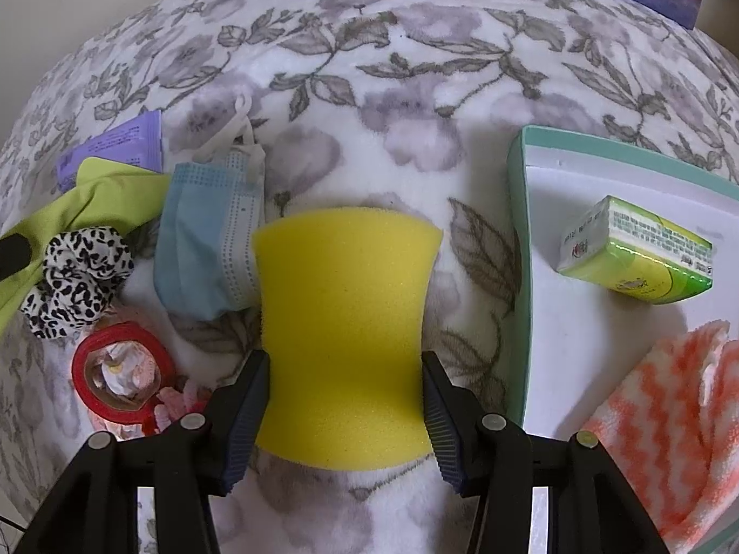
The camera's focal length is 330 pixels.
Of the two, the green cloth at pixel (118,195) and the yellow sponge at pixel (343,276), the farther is the green cloth.
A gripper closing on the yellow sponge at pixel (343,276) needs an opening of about 5.9 cm.
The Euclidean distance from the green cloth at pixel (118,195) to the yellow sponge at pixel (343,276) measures 13.8 cm.
